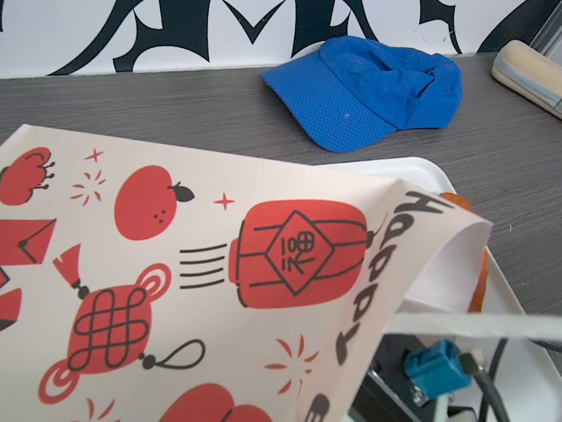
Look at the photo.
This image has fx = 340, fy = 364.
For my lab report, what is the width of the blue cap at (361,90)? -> 0.144 metres
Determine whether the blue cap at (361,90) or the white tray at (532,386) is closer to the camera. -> the white tray
